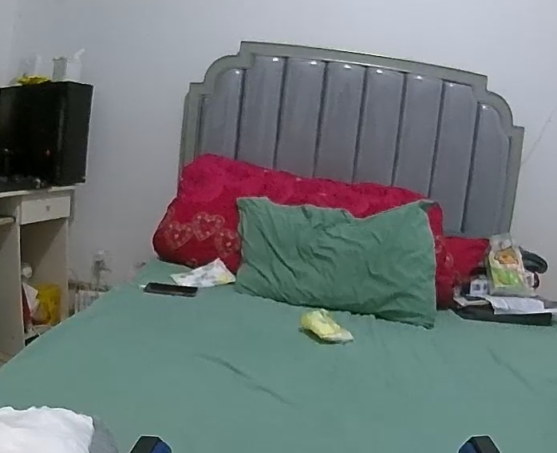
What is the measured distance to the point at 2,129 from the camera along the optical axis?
1911mm

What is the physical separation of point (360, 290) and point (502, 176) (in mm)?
1046

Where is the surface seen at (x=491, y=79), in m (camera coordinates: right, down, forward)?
(0.924, -0.687, 1.988)

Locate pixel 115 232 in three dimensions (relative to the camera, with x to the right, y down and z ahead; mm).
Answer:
(-752, 11, 2193)

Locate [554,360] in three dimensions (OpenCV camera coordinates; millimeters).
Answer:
(741, 338, 1138)

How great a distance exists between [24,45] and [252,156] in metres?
1.307

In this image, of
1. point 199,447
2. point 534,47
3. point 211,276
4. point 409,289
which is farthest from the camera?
point 534,47

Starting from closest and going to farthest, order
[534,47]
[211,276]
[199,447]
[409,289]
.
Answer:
[199,447]
[409,289]
[211,276]
[534,47]

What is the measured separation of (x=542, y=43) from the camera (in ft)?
6.373

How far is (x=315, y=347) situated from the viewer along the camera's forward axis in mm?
1113

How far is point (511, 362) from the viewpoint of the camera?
43.79 inches

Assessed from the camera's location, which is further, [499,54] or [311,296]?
[499,54]

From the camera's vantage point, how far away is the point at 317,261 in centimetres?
146.4

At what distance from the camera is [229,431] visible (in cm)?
72.5

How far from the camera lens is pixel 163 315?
1.225 meters

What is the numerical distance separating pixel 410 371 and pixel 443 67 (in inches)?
57.50

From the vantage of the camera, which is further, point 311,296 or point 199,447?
point 311,296

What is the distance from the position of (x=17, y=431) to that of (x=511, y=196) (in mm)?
2123

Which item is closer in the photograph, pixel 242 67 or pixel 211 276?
pixel 211 276

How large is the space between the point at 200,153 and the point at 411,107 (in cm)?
91.0

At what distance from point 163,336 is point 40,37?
5.934 ft

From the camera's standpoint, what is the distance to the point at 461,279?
1.554 m

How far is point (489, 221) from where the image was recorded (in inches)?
80.00
